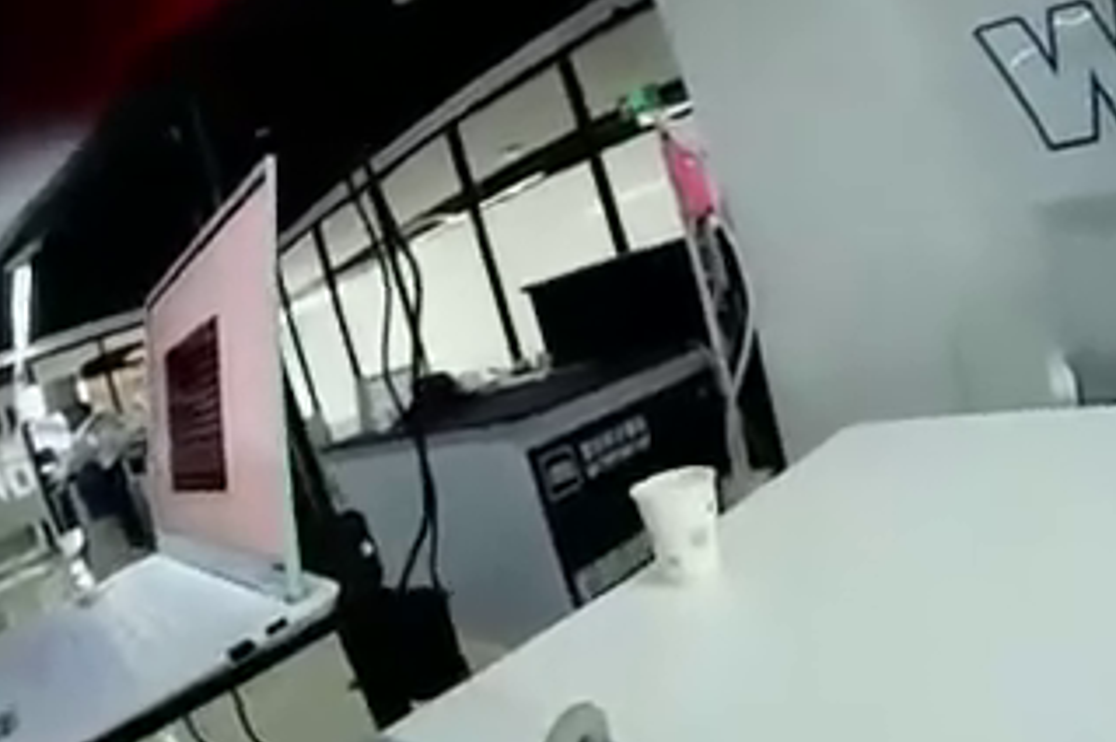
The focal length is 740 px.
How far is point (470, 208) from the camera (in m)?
4.366
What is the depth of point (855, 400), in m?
2.387
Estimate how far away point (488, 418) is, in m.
2.261
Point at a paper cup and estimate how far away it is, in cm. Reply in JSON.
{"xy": [676, 505], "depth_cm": 59.1}
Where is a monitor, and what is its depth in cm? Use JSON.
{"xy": [218, 477], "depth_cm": 46.4}
